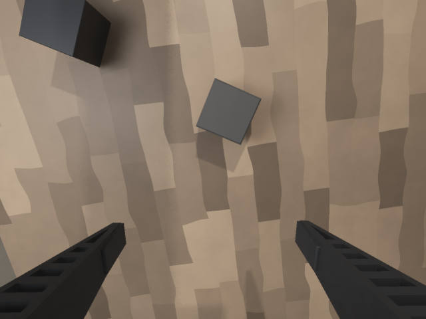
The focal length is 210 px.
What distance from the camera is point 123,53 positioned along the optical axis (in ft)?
0.691

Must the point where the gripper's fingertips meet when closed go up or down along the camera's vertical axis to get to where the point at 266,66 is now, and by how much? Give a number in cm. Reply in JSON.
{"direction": "up", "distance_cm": 13.2}

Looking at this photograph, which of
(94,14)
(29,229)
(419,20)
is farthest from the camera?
(29,229)

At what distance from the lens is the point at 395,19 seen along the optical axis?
207mm

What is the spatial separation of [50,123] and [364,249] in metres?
0.393

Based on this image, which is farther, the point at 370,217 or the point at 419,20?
the point at 370,217

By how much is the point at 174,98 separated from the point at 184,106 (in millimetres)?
14

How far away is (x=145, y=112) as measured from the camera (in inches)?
8.79

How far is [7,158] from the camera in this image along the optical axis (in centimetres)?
23.2

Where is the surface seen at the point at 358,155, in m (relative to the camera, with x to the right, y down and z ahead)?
(0.163, -0.005, 0.236)

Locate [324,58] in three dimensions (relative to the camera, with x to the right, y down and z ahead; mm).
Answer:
(112, -103, 214)

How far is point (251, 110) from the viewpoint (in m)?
0.182

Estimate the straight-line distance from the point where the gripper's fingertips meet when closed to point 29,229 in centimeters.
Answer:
26.4

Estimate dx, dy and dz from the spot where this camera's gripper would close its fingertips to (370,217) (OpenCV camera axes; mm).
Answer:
(190, 31, 144)

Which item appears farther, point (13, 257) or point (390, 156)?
point (13, 257)

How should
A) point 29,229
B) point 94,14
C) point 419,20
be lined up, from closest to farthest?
point 94,14, point 419,20, point 29,229

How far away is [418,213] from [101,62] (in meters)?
0.395

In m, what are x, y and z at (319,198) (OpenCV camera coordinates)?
(0.124, 0.045, 0.247)

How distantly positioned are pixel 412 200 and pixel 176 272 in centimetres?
29.7

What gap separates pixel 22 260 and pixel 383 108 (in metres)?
0.456

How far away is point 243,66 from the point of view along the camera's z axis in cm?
21.5

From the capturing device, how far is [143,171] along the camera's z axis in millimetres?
237

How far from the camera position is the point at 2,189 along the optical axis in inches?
9.45

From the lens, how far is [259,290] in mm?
274

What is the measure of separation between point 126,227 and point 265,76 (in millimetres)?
232

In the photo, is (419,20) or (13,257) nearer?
(419,20)

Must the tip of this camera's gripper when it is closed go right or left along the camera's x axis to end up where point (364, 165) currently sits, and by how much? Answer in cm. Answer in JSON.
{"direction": "right", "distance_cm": 17.3}
